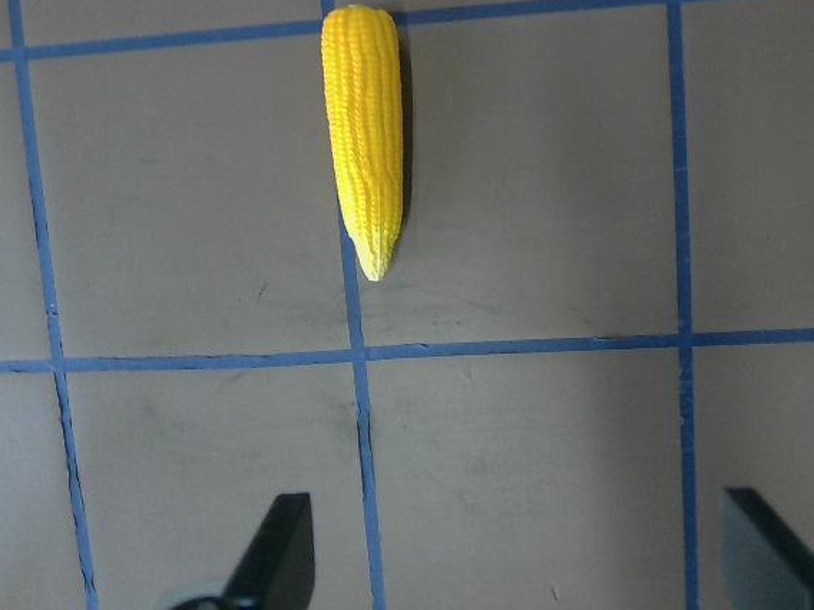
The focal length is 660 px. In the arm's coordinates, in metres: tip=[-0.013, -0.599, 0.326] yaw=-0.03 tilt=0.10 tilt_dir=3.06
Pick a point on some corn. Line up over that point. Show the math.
Corn: at (360, 50)
Spot straight below the gripper: (518, 302)
Gap right in the image ~ -0.102 m
Gap up in the image ~ 0.171 m
Image right, in the arm's axes = (cos(yaw), sin(yaw)) = (cos(-0.03), sin(-0.03)) = (1.000, -0.030)
Image up, in the arm's axes = (-sin(yaw), cos(yaw)) = (0.030, 1.000)
Move = gap right * image right + gap up * image up = -0.102 * (1.000, -0.030) + 0.171 * (0.030, 1.000) = (-0.097, 0.174) m
New position = tip + move = (-0.013, -0.599) + (-0.097, 0.174) = (-0.110, -0.425) m
Length of the move = sqrt((-0.097)**2 + 0.174**2) = 0.199 m
Already lined up (within 0.02 m)? 0.199 >= 0.02, so no
